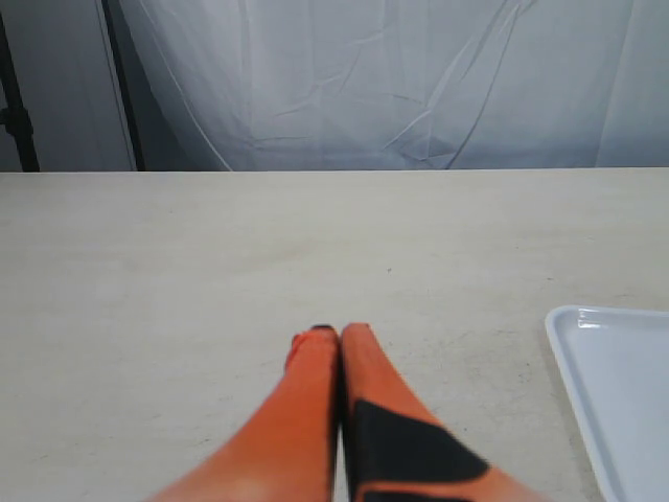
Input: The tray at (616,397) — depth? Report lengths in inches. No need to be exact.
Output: Roughly 14 in.
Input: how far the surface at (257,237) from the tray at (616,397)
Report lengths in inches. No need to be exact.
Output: It's about 14 in.
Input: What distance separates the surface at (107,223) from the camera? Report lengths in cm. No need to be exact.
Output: Looks like 59 cm.
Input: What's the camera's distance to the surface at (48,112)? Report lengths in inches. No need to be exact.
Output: Maybe 33 in.
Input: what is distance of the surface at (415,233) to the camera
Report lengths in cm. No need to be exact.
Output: It's roughly 57 cm from the lens.
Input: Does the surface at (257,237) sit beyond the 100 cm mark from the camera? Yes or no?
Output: No
